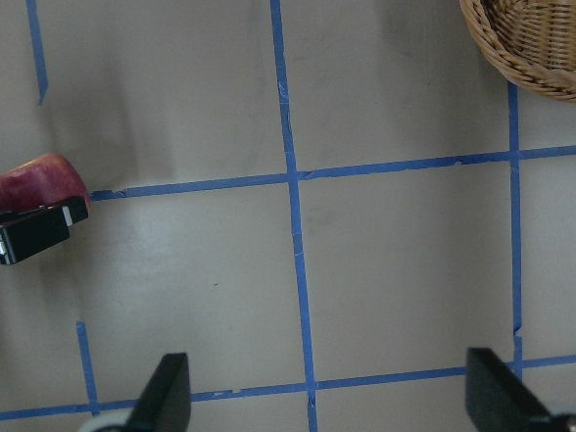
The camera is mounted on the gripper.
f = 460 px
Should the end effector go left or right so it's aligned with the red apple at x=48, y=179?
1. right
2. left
2
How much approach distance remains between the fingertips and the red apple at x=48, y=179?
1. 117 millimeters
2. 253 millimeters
2
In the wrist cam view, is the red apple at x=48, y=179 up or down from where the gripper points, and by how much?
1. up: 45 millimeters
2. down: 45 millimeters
1
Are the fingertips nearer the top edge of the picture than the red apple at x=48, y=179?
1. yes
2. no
2
